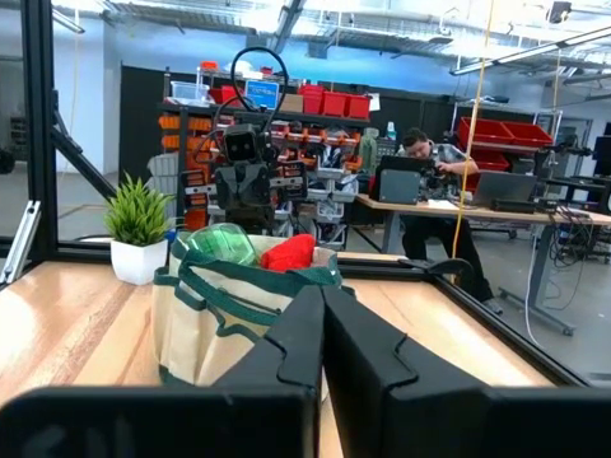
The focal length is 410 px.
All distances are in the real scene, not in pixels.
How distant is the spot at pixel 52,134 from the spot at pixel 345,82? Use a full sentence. Taking depth into account, the spot at pixel 345,82 and the spot at pixel 52,134 are 5.00 m apart.
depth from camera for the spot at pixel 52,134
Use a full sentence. The spot at pixel 52,134 lies at roughly 0.65 m from the camera.
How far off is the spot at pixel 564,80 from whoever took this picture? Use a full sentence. From the look of it, the spot at pixel 564,80 is 5.45 m from the camera.
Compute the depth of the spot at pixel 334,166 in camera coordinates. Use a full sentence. Relative to the camera, the spot at pixel 334,166 sits at a depth of 2.37 m.
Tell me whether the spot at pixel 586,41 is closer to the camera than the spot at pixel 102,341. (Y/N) N
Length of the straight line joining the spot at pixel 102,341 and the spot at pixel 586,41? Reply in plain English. Straight-line distance, the spot at pixel 102,341 to the spot at pixel 586,41: 6.00 m.
